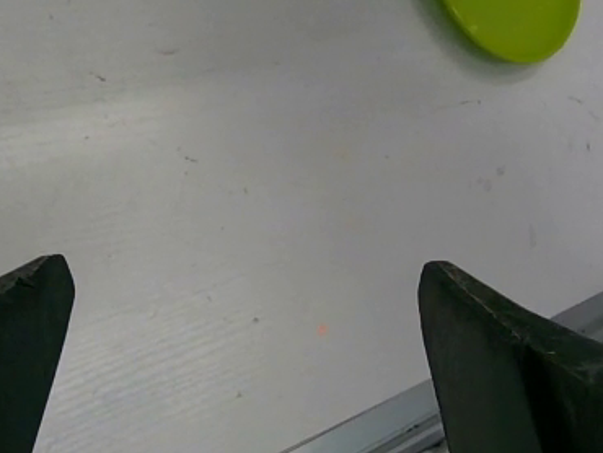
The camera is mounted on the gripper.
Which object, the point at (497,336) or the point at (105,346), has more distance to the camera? the point at (105,346)
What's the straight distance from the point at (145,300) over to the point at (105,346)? roughly 2.7 cm
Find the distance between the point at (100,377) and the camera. roughly 28.3 cm
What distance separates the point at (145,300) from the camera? roughly 29.6 cm
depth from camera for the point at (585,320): roughly 47.1 cm
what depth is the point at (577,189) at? roughly 47.5 cm
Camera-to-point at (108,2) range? roughly 29.2 cm
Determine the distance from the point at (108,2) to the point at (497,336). roughly 25.7 cm
